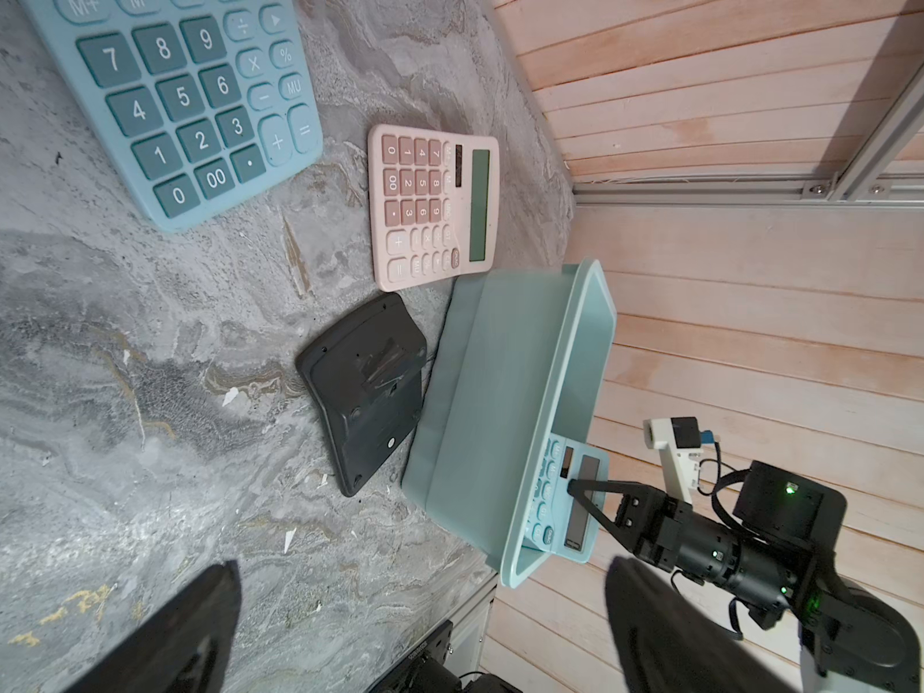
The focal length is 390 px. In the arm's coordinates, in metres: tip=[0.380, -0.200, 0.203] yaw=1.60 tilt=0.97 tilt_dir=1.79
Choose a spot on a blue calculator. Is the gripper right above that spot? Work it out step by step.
Blue calculator: pixel (196, 101)
Spot straight below the gripper: (121, 394)
Error right in the picture ≈ 0.048 m
Error up in the picture ≈ 0.128 m
Picture right, in the arm's axes = (cos(yaw), sin(yaw)) = (cos(1.60), sin(1.60)) = (-0.029, 1.000)
Picture up, in the arm's axes = (-sin(yaw), cos(yaw)) = (-1.000, -0.029)
Move = error right * picture right + error up * picture up = 0.048 * (-0.029, 1.000) + 0.128 * (-1.000, -0.029) = (-0.129, 0.044) m
New position = tip + move = (0.380, -0.200) + (-0.129, 0.044) = (0.251, -0.156) m
Length of the move = sqrt((-0.129)^2 + 0.044^2) = 0.136 m
Lined up (within 0.02 m)? 0.136 >= 0.02, so no
